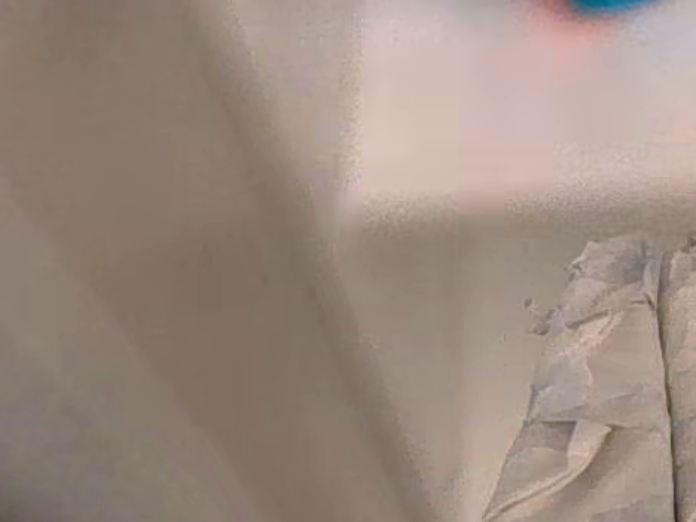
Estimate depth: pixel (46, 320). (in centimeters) roughly 33.0 cm
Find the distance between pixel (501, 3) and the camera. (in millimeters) roughly 523 mm
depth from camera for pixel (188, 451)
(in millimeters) roughly 400 mm
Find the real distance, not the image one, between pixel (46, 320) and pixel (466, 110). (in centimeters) roughly 23.2 cm
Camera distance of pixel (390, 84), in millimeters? roughly 500 mm
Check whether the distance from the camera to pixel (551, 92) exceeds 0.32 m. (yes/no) yes
